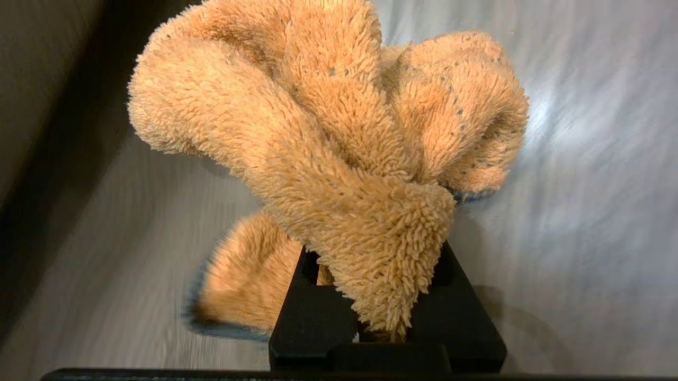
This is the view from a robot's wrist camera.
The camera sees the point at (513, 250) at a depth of 109 mm.
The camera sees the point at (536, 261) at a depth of 107 mm.
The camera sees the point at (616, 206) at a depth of 101 mm.
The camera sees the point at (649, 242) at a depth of 99 mm.
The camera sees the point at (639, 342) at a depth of 101 mm.
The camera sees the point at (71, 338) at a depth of 154 mm.
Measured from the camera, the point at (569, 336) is 106 mm away.
